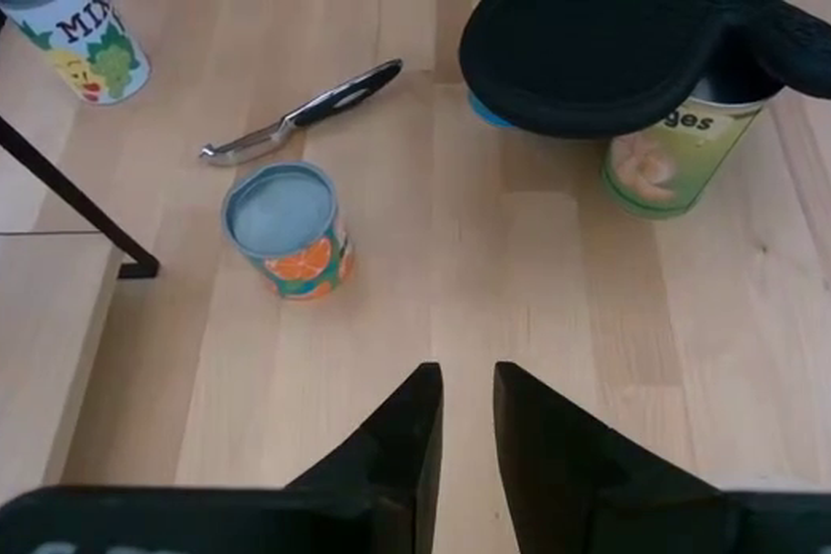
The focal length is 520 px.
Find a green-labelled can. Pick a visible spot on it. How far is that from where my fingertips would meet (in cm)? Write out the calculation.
Where the fingertips would meet: pixel (464, 382), depth ≈ 11.0 cm
Green-labelled can: pixel (664, 159), depth ≈ 28.6 cm
Forward = object depth - fingertip depth = 28.6 - 11.0 = 17.6 cm
Right of the fingertips ≈ 12.8 cm
Down from the fingertips ≈ -9.3 cm
Total distance = √(forward² + right² + down²) = √(17.6² + 12.8² + (-9.3)²) = 23.7 cm
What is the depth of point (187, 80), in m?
0.41
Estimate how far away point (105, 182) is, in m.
0.37
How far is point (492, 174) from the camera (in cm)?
35.2
